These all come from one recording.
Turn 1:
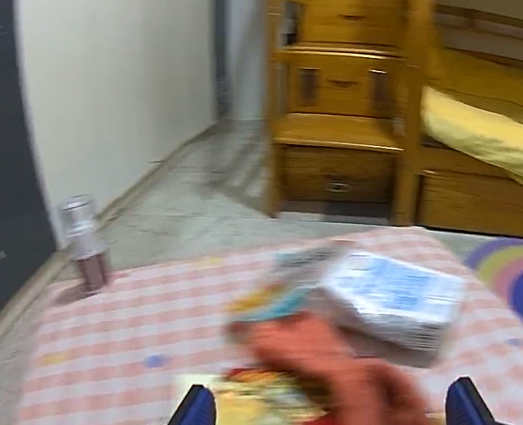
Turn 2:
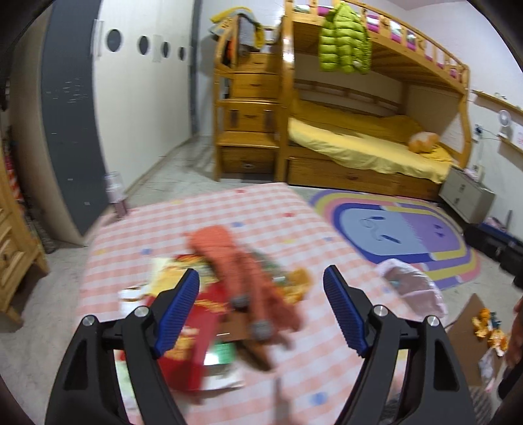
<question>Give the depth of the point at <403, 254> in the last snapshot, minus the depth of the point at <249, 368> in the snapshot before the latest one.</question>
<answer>24.2 inches</answer>
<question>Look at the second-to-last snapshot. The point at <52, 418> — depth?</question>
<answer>roughly 10.3 inches</answer>
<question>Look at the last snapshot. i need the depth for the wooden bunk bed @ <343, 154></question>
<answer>roughly 47.2 inches</answer>
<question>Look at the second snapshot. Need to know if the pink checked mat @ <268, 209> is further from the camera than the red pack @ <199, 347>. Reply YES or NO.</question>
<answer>YES</answer>
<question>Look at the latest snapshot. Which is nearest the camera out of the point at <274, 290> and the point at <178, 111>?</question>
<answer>the point at <274, 290></answer>
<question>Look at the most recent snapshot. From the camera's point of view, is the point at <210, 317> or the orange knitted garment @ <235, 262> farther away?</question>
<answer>the orange knitted garment @ <235, 262></answer>
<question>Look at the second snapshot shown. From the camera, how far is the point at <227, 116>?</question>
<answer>roughly 55.8 inches</answer>
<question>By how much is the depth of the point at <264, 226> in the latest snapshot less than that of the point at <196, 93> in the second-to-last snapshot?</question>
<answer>74.6 inches</answer>
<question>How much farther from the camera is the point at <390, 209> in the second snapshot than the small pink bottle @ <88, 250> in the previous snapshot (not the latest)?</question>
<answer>32.6 inches</answer>
